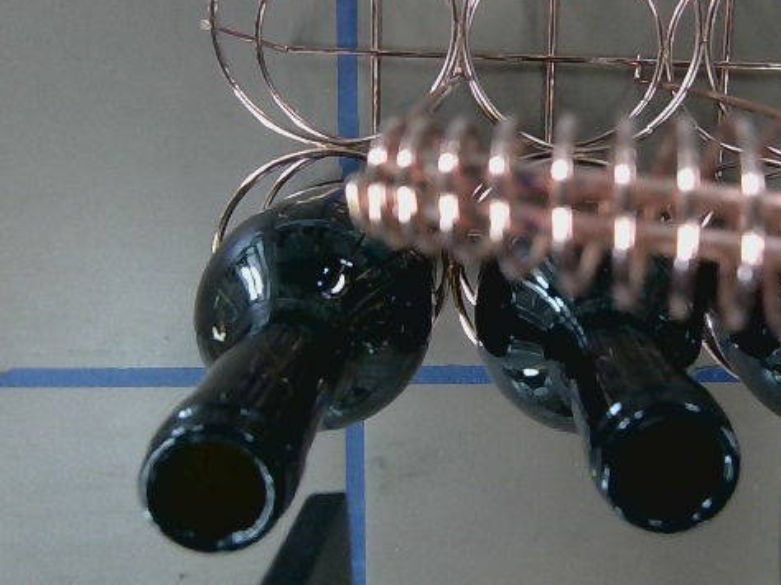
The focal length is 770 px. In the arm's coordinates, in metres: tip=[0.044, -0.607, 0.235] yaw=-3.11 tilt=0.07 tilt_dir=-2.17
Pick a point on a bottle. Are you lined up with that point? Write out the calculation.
Bottle: pixel (338, 336)
Where the gripper would land: (535, 406)
Gap right in the image ≈ -0.053 m
Gap up in the image ≈ 0.028 m
Image right, in the arm's axes = (cos(yaw), sin(yaw)) = (cos(-3.11), sin(-3.11)) = (-1.000, -0.032)
Image up, in the arm's axes = (-sin(yaw), cos(yaw)) = (0.032, -1.000)
Move = gap right × image right + gap up × image up = -0.053 × (-1.000, -0.032) + 0.028 × (0.032, -1.000) = (0.054, -0.026) m
Goal = tip + move = (0.044, -0.607) + (0.054, -0.026) = (0.098, -0.633) m
Distance to move = √(0.054² + (-0.026)²) = 0.060 m
Lined up (within 0.02 m)? 0.060 ≥ 0.02, so no
